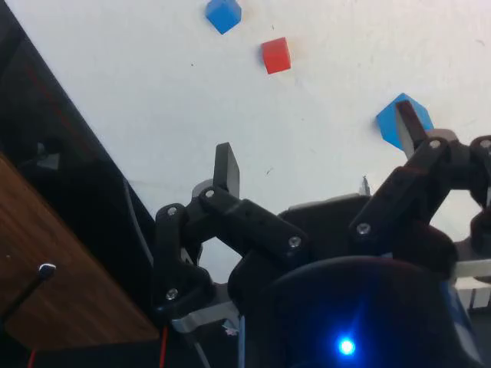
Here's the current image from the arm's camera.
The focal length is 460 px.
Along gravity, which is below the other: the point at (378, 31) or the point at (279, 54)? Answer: Of the point at (378, 31) and the point at (279, 54), the point at (378, 31) is lower.
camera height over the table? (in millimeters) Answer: The camera is 523 millimeters above the table.
